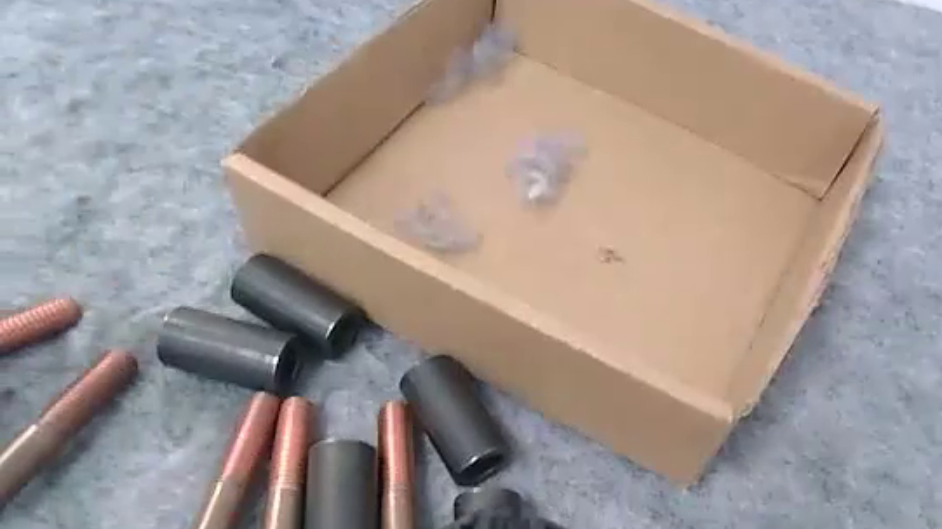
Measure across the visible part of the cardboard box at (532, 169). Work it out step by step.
Actual span ≈ 16.7 cm
Endpoints: (337, 70), (808, 311)
Span in the image = √((808 - 337)² + (311 - 70)²) = 529 px
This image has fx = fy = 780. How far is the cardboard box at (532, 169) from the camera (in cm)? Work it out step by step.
Distance = focal length × actual span / span in the image = 780 × 16.7 / 529 = 24.6 cm
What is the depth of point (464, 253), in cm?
27.0
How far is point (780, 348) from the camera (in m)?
0.218
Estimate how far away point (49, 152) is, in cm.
27.5
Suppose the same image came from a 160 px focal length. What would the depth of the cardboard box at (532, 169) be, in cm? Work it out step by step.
Distance = focal length × actual span / span in the image = 160 × 16.7 / 529 = 5.1 cm
